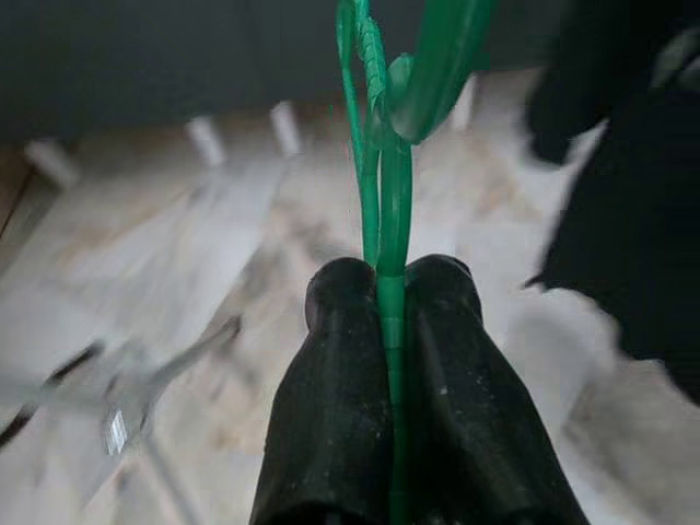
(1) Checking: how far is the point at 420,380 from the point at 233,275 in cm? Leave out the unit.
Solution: 89.2
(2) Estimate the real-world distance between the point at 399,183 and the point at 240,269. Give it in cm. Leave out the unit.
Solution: 87.7
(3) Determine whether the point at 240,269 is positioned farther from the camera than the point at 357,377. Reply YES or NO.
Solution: YES
